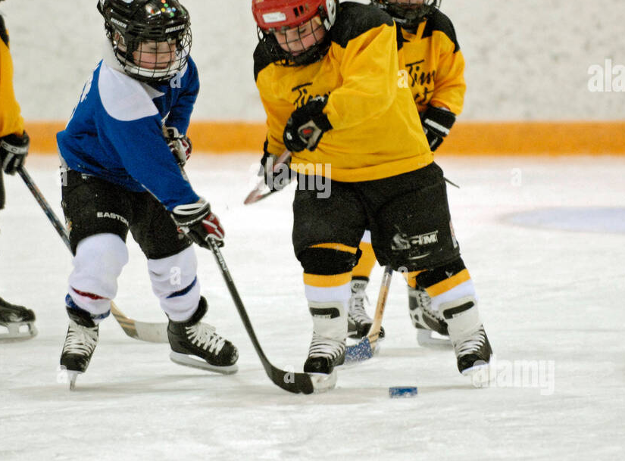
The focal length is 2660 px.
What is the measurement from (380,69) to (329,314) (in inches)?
26.7

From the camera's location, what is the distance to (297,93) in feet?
21.2

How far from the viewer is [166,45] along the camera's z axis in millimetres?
6249

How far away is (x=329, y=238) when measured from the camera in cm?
635

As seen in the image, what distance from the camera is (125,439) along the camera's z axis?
5.52 m

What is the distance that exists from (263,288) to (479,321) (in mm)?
2871

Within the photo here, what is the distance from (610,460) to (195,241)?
1.66m

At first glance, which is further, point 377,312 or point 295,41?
point 377,312

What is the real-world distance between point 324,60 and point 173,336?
1.06 m

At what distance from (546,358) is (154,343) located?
1.32m

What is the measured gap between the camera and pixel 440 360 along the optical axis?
23.5 feet

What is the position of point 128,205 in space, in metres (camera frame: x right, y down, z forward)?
(-0.47, -0.06, 6.74)

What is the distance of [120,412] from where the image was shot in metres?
6.04

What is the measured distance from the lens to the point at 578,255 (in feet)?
34.3

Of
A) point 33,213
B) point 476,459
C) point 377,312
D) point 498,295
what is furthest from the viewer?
point 33,213

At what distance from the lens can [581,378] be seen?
21.5ft

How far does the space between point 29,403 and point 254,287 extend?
10.4 feet

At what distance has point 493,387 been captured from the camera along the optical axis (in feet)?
21.0

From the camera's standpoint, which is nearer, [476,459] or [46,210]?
[476,459]

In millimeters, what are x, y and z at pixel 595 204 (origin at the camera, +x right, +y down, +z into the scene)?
(1429, -130, 13449)

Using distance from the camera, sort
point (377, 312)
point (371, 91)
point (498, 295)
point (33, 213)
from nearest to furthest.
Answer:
point (371, 91), point (377, 312), point (498, 295), point (33, 213)

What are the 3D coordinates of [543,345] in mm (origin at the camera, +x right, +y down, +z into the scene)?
(640, 319, 7387)

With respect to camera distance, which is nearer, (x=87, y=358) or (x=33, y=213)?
(x=87, y=358)
